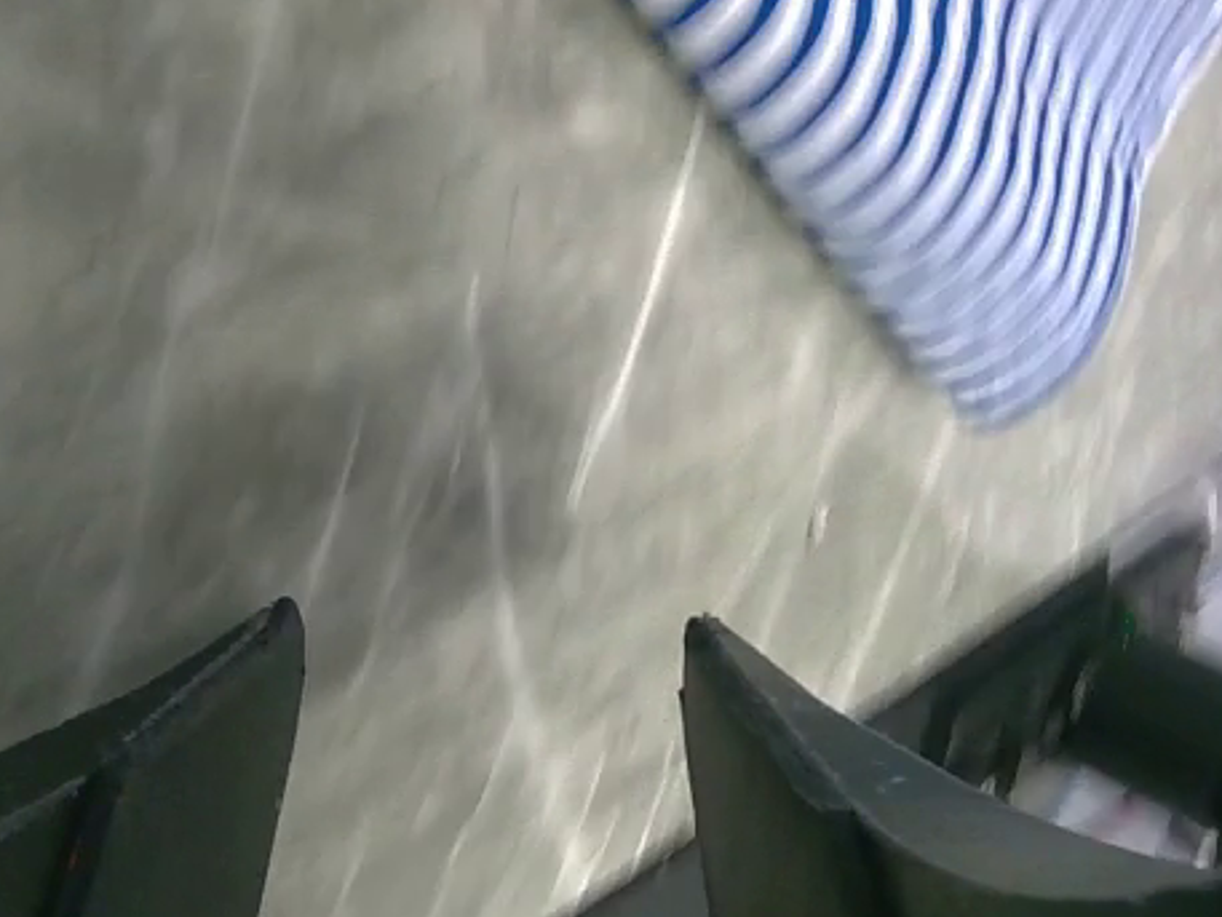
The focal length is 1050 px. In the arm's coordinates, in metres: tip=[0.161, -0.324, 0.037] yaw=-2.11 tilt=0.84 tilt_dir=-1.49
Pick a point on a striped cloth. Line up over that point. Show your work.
Striped cloth: at (953, 52)
Spot straight below the gripper: (388, 574)
Error right in the picture ≈ 0.110 m
Error up in the picture ≈ 0.077 m
Picture right, in the arm's axes = (cos(yaw), sin(yaw)) = (cos(-2.11), sin(-2.11)) = (-0.513, -0.858)
Picture up, in the arm's axes = (-sin(yaw), cos(yaw)) = (0.858, -0.513)
Move = error right × picture right + error up × picture up = 0.110 × (-0.513, -0.858) + 0.077 × (0.858, -0.513) = (0.010, -0.134) m
Target = tip + move = (0.161, -0.324) + (0.010, -0.134) = (0.171, -0.458) m
Length of the move = √(0.010² + (-0.134)²) = 0.134 m
Lined up already (within 0.02 m)? 0.134 ≥ 0.02, so no
